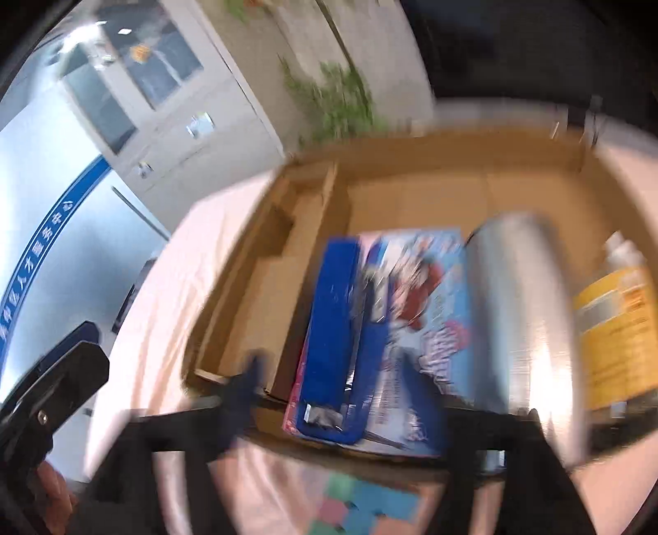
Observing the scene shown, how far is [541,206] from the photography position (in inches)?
8.79

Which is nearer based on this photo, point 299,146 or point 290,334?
point 290,334

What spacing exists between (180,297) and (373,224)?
36.6 cm

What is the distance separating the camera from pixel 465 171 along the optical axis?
0.971ft

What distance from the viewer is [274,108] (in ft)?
1.97

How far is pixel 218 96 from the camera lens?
0.52 m

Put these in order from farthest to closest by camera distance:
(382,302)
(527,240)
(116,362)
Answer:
(116,362)
(382,302)
(527,240)

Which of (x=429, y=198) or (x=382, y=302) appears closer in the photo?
(x=382, y=302)

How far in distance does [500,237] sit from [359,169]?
261mm

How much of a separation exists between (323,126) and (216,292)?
31.69 inches

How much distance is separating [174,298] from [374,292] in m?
0.41

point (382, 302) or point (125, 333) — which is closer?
point (382, 302)

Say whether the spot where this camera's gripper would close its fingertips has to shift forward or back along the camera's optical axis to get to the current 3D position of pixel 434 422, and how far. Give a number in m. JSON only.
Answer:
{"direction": "back", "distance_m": 0.057}

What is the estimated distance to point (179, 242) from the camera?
0.57 m

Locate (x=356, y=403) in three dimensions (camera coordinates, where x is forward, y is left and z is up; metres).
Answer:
(0.155, -0.019, -0.078)

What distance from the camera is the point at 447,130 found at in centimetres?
25.9

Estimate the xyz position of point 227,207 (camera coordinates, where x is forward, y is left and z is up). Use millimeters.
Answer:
(554, 241, 186)

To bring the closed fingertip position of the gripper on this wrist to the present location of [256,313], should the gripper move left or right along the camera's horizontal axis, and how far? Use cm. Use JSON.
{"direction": "left", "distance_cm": 7.4}

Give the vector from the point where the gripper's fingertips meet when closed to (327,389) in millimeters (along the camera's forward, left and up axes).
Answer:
(24, 1, -30)

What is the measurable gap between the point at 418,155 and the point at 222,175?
2.313 feet

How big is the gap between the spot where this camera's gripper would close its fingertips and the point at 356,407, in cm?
5.3

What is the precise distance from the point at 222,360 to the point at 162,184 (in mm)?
992

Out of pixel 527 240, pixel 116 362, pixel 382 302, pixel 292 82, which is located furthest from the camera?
pixel 292 82

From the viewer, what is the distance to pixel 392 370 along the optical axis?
0.16m

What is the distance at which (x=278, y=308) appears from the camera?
0.771 feet

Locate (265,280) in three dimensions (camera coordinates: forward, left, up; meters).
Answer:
(0.266, 0.067, 0.005)

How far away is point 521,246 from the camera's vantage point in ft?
0.42
